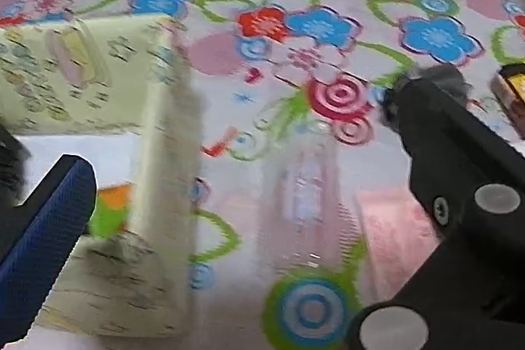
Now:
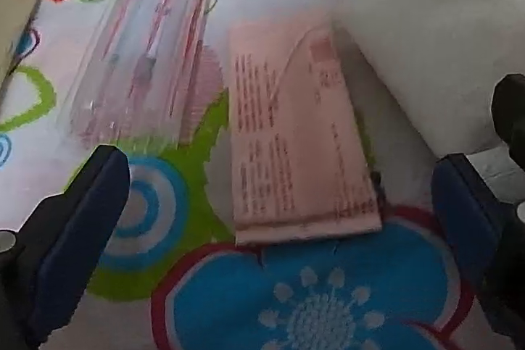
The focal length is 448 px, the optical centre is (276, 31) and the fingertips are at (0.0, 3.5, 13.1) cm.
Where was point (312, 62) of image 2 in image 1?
[414, 220]
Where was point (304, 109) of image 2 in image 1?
[413, 251]
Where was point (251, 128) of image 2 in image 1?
[384, 263]
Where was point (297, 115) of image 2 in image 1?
[410, 254]
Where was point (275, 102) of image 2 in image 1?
[397, 247]
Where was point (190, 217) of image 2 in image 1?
[351, 314]
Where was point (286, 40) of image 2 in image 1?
[395, 204]
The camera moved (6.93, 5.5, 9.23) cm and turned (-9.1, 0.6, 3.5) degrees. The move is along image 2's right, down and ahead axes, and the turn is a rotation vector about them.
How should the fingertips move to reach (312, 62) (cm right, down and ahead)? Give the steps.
Same point in image 1: (414, 220)
Lens distortion: too large to triangulate
Estimated depth ≈ 15.1 cm
Right of the camera = (x − centre x) × depth / focal length = (312 − 276) × 15.1 / 448 = 1.2 cm
Down from the camera = (y − centre y) × depth / focal length = (62 − 31) × 15.1 / 448 = 1.0 cm
From the fingertips = (right, down, depth) − fingertips = (1.2, 1.0, 15.1) − (0.0, 3.5, 13.1) = (1.2, -2.5, 2.0) cm
Would the fingertips close on that exact spot? no
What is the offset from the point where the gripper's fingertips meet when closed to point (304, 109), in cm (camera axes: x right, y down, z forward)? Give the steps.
Same point in image 1: (413, 251)
Lens distortion: too large to triangulate
Estimated depth ≈ 13.7 cm
Right of the camera = (x − centre x) × depth / focal length = (304 − 276) × 13.7 / 448 = 0.9 cm
Down from the camera = (y − centre y) × depth / focal length = (109 − 31) × 13.7 / 448 = 2.4 cm
From the fingertips = (right, down, depth) − fingertips = (0.9, 2.4, 13.7) − (0.0, 3.5, 13.1) = (0.9, -1.1, 0.6) cm
Would the fingertips close on that exact spot? maybe
